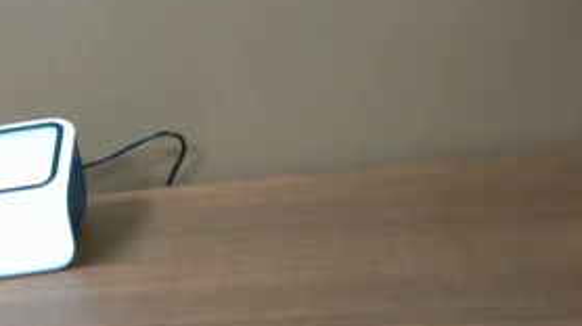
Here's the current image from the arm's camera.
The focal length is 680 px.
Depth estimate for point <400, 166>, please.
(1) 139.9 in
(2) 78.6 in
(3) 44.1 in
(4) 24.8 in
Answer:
(4) 24.8 in
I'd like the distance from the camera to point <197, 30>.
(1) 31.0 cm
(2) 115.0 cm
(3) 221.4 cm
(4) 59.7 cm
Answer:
(4) 59.7 cm
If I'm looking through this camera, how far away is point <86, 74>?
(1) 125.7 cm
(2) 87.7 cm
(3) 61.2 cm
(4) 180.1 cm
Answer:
(3) 61.2 cm
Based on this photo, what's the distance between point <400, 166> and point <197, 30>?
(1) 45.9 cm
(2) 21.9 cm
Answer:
(2) 21.9 cm
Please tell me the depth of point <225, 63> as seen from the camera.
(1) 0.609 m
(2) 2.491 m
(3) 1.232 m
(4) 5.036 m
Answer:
(1) 0.609 m
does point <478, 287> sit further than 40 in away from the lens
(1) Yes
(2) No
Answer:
(2) No
